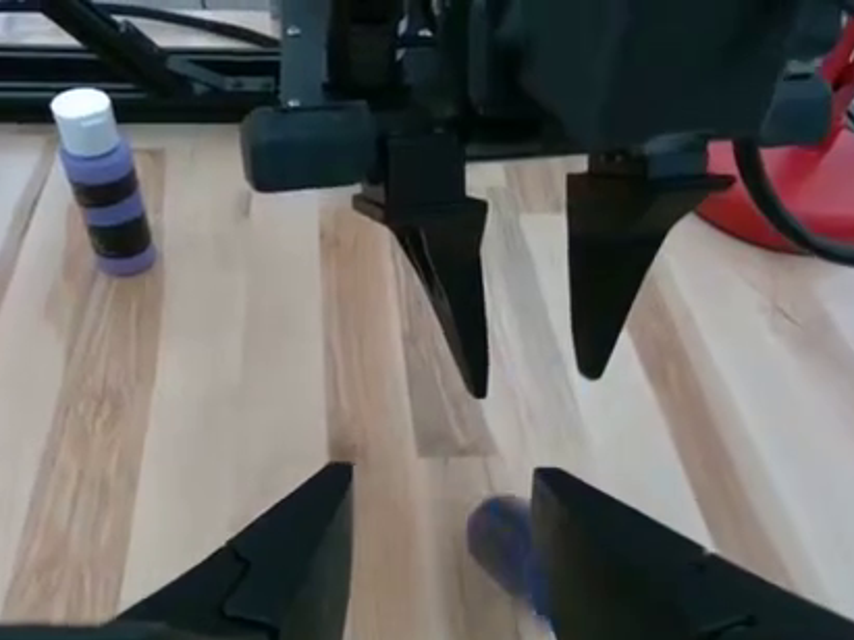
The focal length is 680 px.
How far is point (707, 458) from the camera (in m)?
0.338
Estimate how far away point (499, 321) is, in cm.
38.8
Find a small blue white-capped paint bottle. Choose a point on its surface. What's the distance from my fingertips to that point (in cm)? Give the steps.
Where the fingertips would meet: at (449, 493), depth ≈ 10.9 cm
Small blue white-capped paint bottle: at (94, 148), depth ≈ 32.9 cm
Forward = object depth − fingertip depth = 32.9 − 10.9 = 22.0 cm
Right of the fingertips ≈ -15.2 cm
Down from the fingertips ≈ -13.1 cm
Straight-line distance = √(forward² + right² + down²) = √(22.0² + (-15.2)² + (-13.1)²) = 29.8 cm
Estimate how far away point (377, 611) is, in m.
0.281
